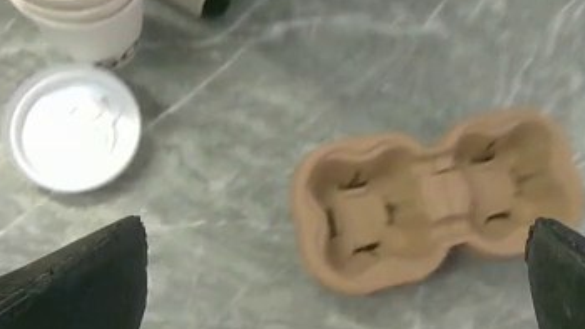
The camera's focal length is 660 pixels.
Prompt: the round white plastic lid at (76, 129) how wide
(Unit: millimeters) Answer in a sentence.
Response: The physical width of the round white plastic lid at (76, 129) comes out to 93 mm.

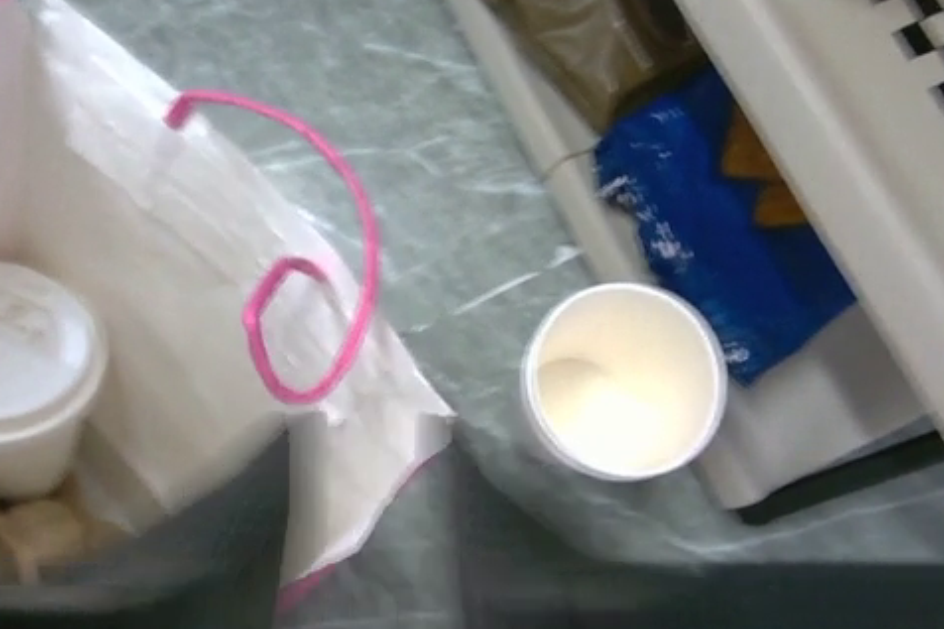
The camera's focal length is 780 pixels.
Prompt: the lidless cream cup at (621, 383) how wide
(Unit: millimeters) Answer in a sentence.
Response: The physical width of the lidless cream cup at (621, 383) comes out to 93 mm.

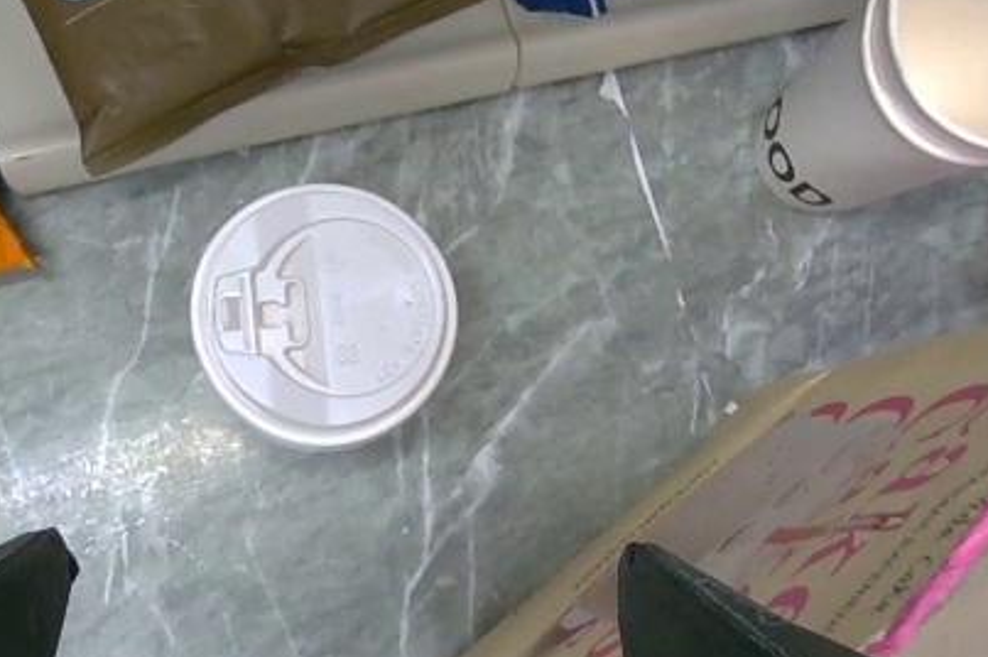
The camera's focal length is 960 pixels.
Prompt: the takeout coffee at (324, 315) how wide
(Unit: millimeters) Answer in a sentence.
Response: The physical width of the takeout coffee at (324, 315) comes out to 87 mm.

